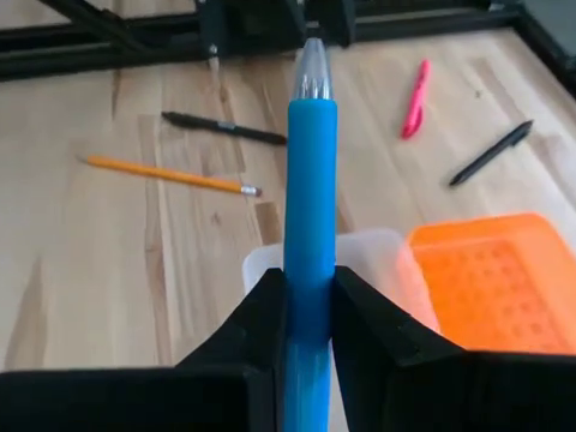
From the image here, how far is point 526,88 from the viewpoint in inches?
19.14

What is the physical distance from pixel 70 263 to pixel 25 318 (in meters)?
0.053

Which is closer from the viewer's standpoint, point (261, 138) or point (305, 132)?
point (305, 132)

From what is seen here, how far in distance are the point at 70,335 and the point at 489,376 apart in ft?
1.060

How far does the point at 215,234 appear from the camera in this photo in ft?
1.138

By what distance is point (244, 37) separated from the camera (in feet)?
1.504

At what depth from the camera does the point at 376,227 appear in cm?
36.4

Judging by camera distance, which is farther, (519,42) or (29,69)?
(519,42)

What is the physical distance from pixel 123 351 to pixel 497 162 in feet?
1.320

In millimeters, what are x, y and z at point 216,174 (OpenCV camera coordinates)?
(-71, -41, 381)

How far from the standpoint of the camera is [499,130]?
445mm

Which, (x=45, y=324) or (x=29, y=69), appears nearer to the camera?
(x=45, y=324)

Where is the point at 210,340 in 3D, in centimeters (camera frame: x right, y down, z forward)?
(-1.3, 2.1, 6.4)

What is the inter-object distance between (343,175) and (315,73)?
11.64 inches

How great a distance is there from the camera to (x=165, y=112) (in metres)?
0.413

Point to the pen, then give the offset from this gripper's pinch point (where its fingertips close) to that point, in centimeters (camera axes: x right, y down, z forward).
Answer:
(310,216), offset (0.1, -1.9, -1.3)

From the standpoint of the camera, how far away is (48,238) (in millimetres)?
330

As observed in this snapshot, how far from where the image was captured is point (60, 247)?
1.071 ft
